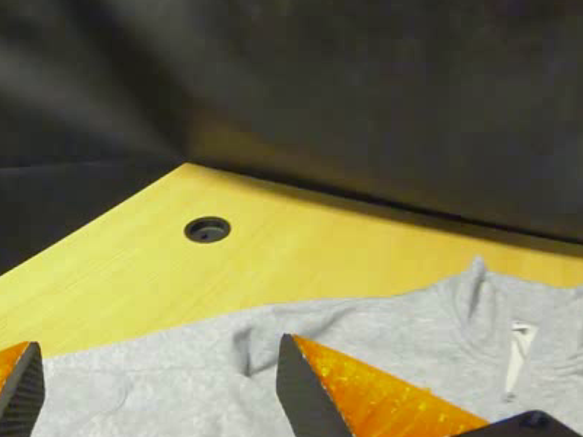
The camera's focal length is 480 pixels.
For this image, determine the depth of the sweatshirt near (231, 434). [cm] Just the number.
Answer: 28
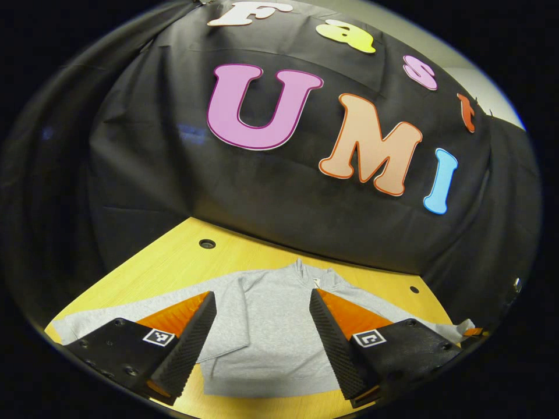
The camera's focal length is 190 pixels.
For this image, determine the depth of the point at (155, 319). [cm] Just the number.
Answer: 8
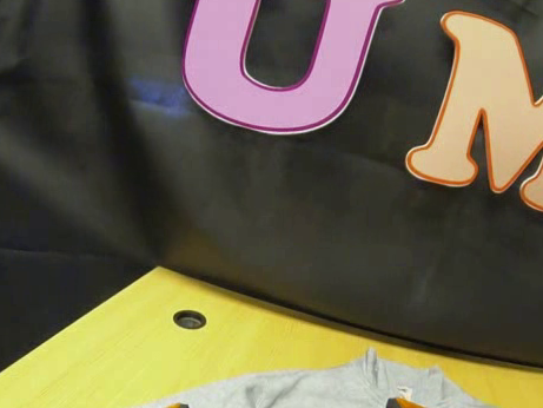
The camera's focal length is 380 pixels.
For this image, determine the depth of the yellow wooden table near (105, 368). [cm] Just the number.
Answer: 38
